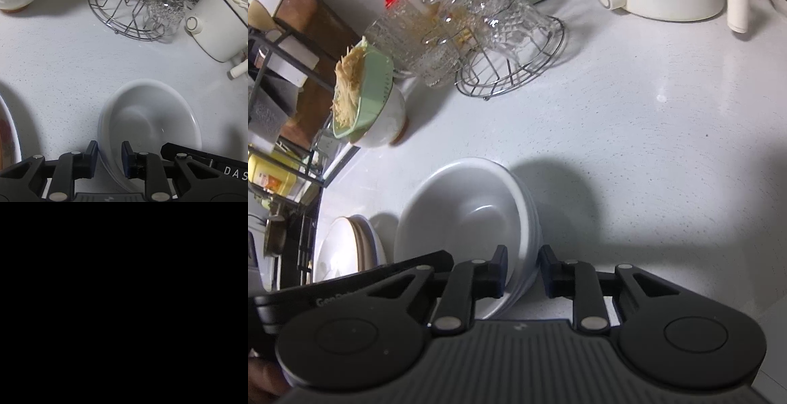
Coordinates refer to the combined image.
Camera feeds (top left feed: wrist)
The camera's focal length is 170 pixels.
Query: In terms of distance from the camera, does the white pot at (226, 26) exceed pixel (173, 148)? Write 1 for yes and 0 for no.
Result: 1
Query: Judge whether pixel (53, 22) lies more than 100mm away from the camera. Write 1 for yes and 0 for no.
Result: 1
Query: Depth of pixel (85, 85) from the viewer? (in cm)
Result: 21.5cm.
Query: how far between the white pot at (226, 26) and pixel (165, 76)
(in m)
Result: 0.194m.
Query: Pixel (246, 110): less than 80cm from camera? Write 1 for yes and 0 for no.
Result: 1
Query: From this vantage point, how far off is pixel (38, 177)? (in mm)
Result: 75mm.
